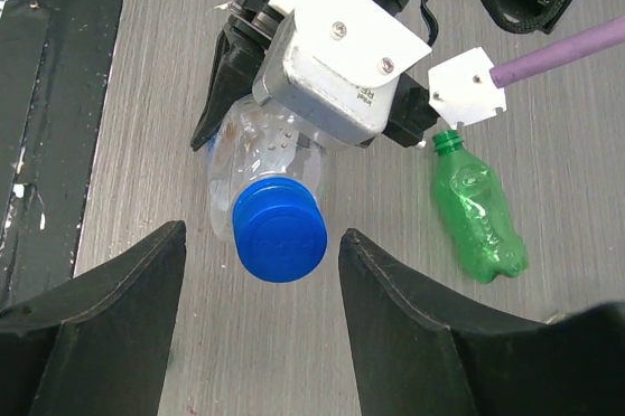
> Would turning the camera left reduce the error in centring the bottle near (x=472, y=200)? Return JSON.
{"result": "no"}
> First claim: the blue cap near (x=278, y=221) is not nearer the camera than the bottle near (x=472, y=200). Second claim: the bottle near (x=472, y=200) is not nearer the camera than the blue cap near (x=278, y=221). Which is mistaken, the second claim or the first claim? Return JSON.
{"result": "the first claim"}
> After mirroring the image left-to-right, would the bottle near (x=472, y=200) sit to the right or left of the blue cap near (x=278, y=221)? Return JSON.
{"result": "left"}
